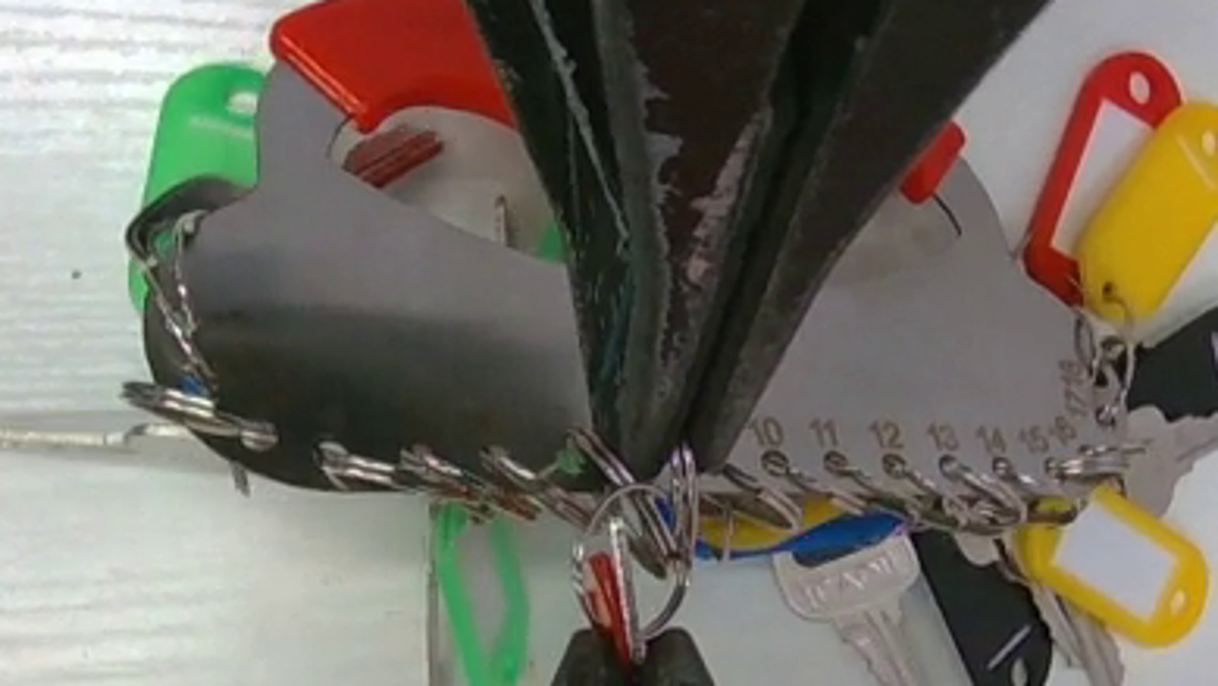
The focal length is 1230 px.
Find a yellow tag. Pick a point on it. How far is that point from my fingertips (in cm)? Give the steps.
Where the fingertips would meet: at (639, 653), depth: about 14.9 cm
Yellow tag: at (1150, 227), depth: about 22.2 cm
Ahead = object depth - fingertip depth = 22.2 - 14.9 = 7.3 cm
Right of the fingertips: about 9.3 cm
Down from the fingertips: about -6.9 cm
Straight-line distance = sqrt(ahead^2 + right^2 + down^2) = sqrt(7.3^2 + 9.3^2 + (-6.9)^2) = 13.7 cm
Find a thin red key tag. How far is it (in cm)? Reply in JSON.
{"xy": [1131, 86], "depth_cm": 22.7}
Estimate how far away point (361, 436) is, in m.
0.14
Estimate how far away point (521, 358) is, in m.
0.15
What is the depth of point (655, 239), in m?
0.10
